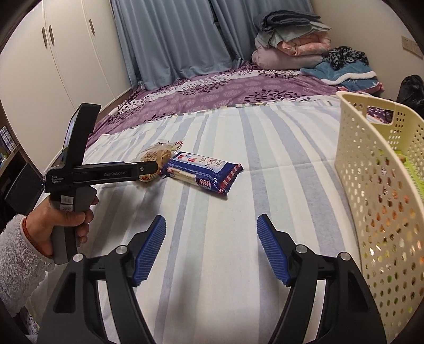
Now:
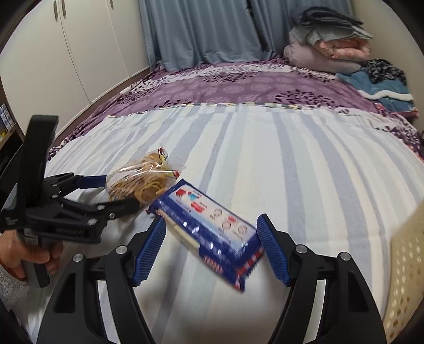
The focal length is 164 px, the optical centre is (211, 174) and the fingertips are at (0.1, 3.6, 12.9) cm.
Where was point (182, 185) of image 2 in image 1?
[181, 153]
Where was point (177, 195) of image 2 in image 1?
[178, 158]
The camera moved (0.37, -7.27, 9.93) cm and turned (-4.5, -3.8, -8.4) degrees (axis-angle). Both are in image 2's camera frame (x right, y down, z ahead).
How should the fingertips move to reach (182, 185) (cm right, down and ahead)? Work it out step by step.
Same point in image 1: (181, 153)
Lens distortion: small
Corrected for the turn = (181, 153) rotated by (4.5, 3.8, 8.4) degrees = (196, 137)
Shift in y = 137 - 185 = -48 px
Pixels from centre = 137 - 174 = -37 px
Depth = (focal length × move down - pixels from centre × move ahead) / shift = (164 × (-7.27) - (-37) × 9.93) / (-48) = (-1192.28 - (-367.41)) / (-48) = -824.87 / (-48) = 17.2 cm
Right of the camera = (x - centre x) × depth / focal length = (182 - 211) × 17.2 / 164 = -3.0 cm
Down from the camera = (y - centre y) × depth / focal length = (185 - 174) × 17.2 / 164 = 1.2 cm
From the fingertips = (right, down, depth) - fingertips = (-3.0, 1.2, 17.2) - (0.1, 3.6, 12.9) = (-3.1, -2.4, 4.3) cm
Would the fingertips close on that exact spot? no
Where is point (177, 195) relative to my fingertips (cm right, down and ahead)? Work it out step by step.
Same point in image 1: (178, 158)
Lens distortion: small
Corrected for the turn = (178, 158) rotated by (4.5, 3.8, 8.4) degrees = (192, 141)
Shift in y = 141 - 195 = -54 px
Pixels from centre = 141 - 174 = -33 px
Depth = (focal length × move down - pixels from centre × move ahead) / shift = (164 × (-7.27) - (-33) × 9.93) / (-54) = (-1192.28 - (-327.69)) / (-54) = -864.59 / (-54) = 16.0 cm
Right of the camera ≈ -3.5 cm
Down from the camera ≈ 2.1 cm
From the fingertips = (right, down, depth) - fingertips = (-3.5, 2.1, 16.0) - (0.1, 3.6, 12.9) = (-3.6, -1.5, 3.1) cm
Would the fingertips close on that exact spot? no
